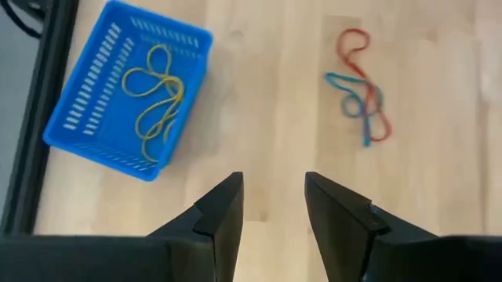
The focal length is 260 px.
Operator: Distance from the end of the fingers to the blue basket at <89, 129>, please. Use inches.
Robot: I estimate 9.8 inches.
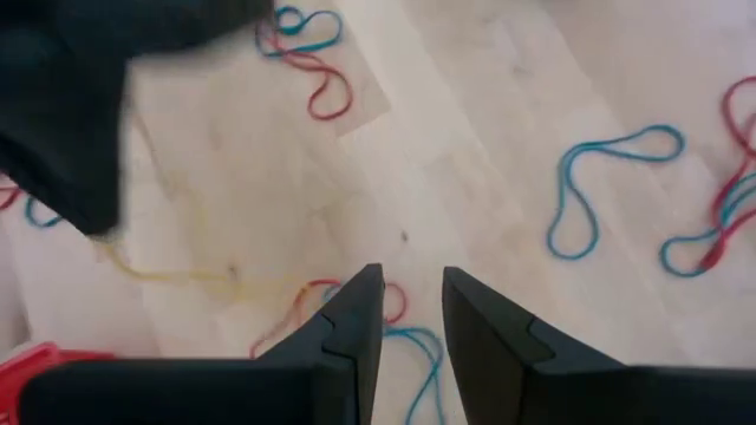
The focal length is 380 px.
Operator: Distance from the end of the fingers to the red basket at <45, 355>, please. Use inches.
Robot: I estimate 10.2 inches.
